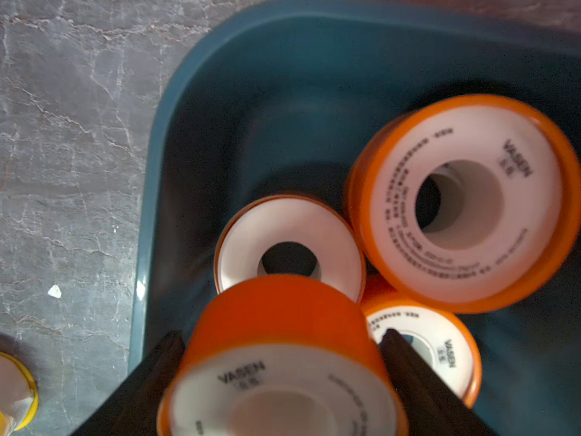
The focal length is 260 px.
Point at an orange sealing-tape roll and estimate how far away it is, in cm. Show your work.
Location: (496, 156)
Endpoints: (426, 107), (513, 302)
Apparent size = √((513 - 426)² + (302 - 107)²) = 214 px
Physical size ≈ 7.0 cm
Depth = focal length × physical size / apparent size = 260 × 7.0 / 214 = 8.5 cm
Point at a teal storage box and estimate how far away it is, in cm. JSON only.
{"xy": [421, 57], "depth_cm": 8.6}
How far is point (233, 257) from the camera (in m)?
0.120
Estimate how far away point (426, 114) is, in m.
0.087
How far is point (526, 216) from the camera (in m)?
0.092
